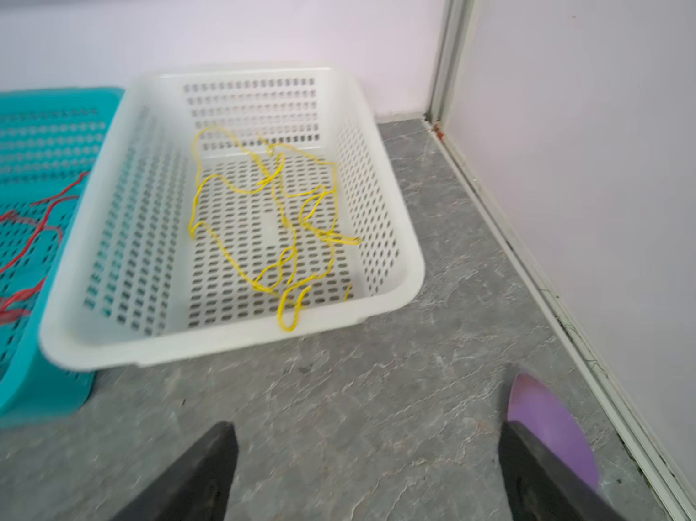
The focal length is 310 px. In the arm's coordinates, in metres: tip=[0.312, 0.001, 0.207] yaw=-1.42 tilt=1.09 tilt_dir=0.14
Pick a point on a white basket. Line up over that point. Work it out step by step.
White basket: pixel (150, 299)
Spot straight below the gripper: (360, 477)
Offset right in the picture ≈ -0.192 m
Offset up in the picture ≈ 0.126 m
Picture right, in the arm's axes = (cos(yaw), sin(yaw)) = (cos(-1.42), sin(-1.42)) = (0.150, -0.989)
Picture up, in the arm's axes = (-sin(yaw), cos(yaw)) = (0.989, 0.150)
Move = offset right × picture right + offset up × picture up = -0.192 × (0.150, -0.989) + 0.126 × (0.989, 0.150) = (0.096, 0.209) m
Target = tip + move = (0.312, 0.001) + (0.096, 0.209) = (0.408, 0.210) m
Length of the move = √(0.096² + 0.209²) = 0.230 m
Lined up before moving (within 0.02 m)? 0.230 ≥ 0.02, so no
